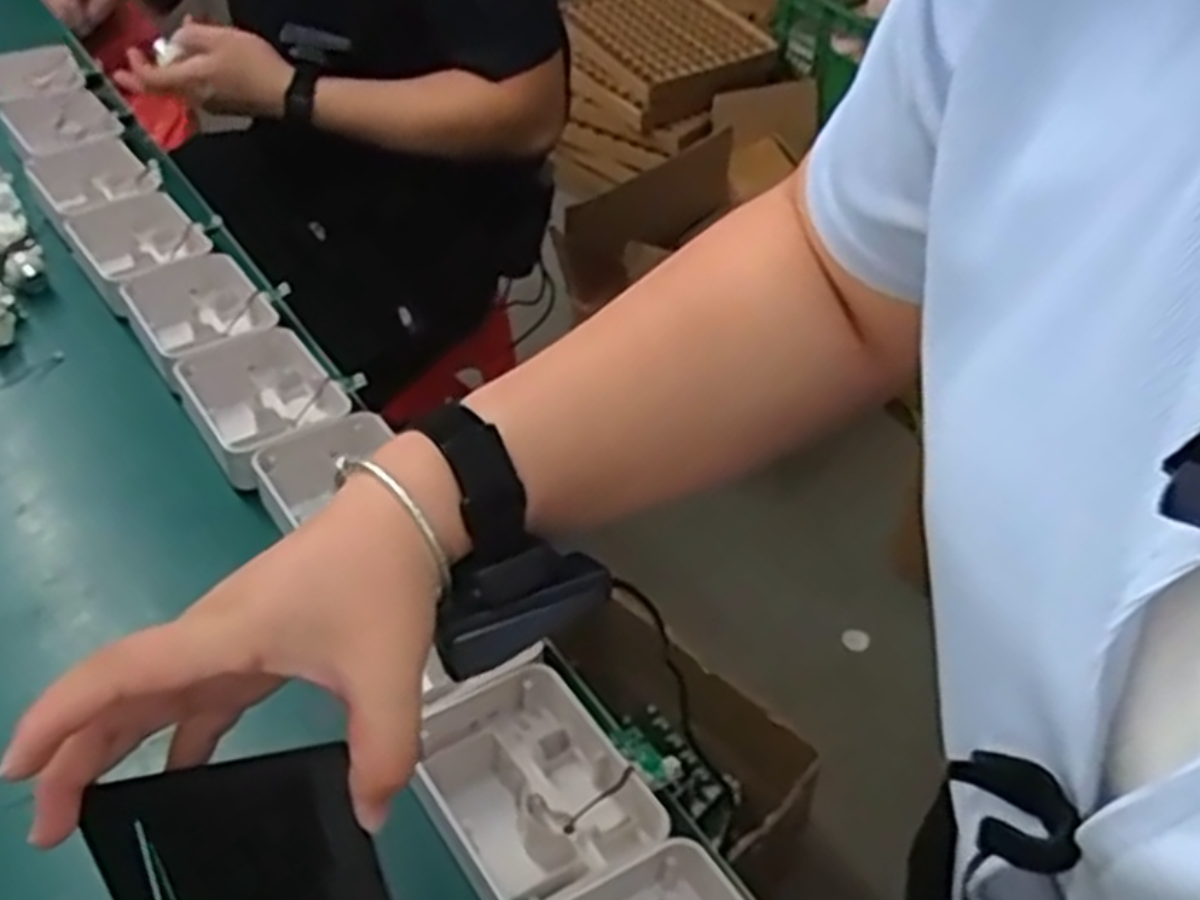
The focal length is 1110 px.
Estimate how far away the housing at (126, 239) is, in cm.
100.1
